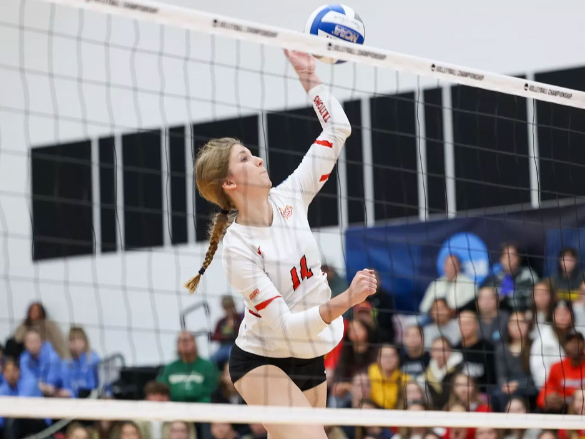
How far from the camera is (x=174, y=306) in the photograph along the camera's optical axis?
77.1 feet

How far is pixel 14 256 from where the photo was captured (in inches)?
991

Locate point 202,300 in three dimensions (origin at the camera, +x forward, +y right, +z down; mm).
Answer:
(22362, -1023, 924)

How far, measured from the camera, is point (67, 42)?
2622 centimetres

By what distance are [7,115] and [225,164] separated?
1720cm

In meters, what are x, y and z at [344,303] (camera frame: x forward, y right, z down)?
(8.32, 0.22, 0.35)

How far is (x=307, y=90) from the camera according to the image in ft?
33.1

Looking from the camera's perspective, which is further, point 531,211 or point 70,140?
point 70,140

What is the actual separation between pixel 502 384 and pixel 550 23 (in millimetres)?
6158

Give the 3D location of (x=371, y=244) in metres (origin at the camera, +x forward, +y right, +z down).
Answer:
(20.21, 0.81, 0.26)

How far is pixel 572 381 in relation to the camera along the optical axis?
51.3ft

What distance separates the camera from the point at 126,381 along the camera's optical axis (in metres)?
21.1

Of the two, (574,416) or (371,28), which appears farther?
(371,28)

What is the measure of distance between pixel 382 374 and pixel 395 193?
4882mm

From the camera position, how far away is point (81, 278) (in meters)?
24.0

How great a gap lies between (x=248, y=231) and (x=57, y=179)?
14.5 metres

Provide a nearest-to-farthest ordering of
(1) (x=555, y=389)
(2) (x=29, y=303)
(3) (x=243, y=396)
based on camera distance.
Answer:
(3) (x=243, y=396), (1) (x=555, y=389), (2) (x=29, y=303)

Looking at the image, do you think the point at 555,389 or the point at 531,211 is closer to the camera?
the point at 555,389

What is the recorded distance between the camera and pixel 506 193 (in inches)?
789

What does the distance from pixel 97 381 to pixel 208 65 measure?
5.50m

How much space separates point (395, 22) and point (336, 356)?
18.7ft

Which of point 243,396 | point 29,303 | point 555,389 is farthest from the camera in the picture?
point 29,303

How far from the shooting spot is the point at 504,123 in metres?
20.3
